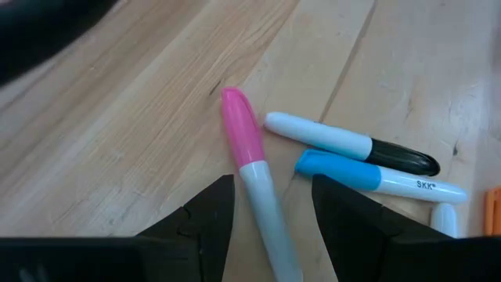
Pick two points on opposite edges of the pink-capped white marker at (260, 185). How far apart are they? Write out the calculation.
Real span ~ 1.0 cm
Opposite edges: (246, 189), (272, 182)
Span in the image = sqrt((272 - 246)**2 + (189 - 182)**2) = 27 px
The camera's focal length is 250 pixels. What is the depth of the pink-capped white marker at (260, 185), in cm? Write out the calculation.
Depth = focal length * real span / span in the image = 250 * 1.0 / 27 = 9.3 cm
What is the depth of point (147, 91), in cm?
10.7
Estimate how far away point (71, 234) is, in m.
0.085
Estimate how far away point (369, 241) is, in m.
0.065
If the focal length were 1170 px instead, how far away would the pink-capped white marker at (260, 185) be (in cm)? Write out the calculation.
Depth = focal length * real span / span in the image = 1170 * 1.0 / 27 = 43.3 cm
